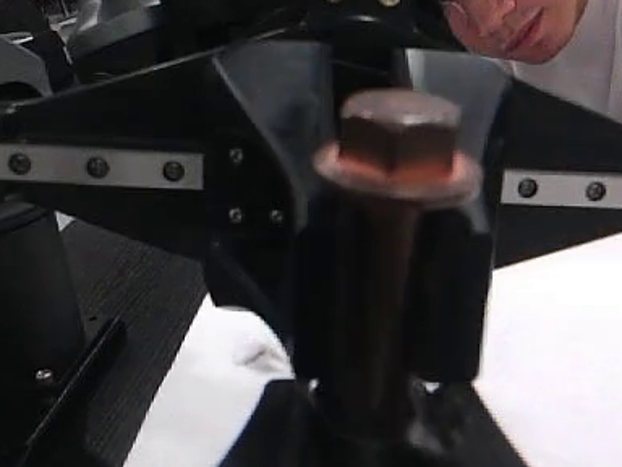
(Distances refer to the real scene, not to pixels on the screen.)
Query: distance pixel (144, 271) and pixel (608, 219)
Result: About 421 millimeters.
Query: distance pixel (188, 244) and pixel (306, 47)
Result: About 57 millimeters.
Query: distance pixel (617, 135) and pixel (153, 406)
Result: About 297 millimeters.
